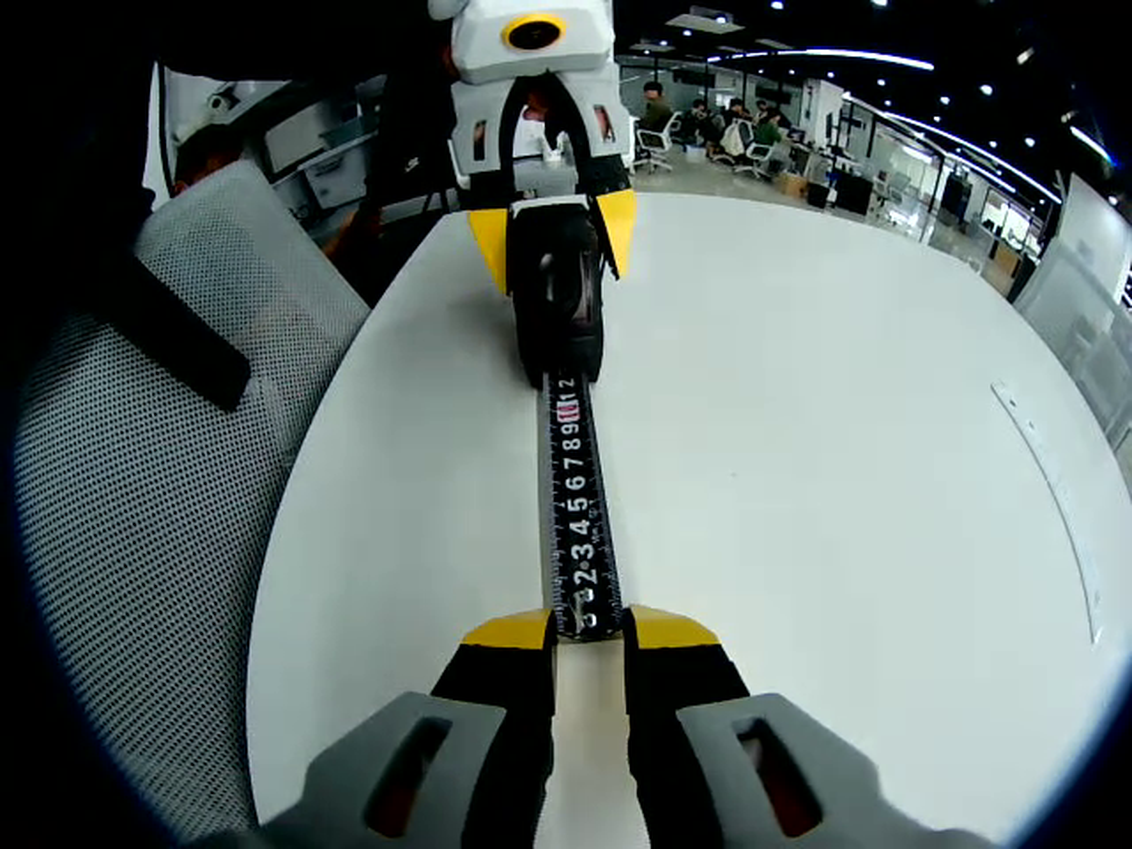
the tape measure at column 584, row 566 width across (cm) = 2
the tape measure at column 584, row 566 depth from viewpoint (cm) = 13
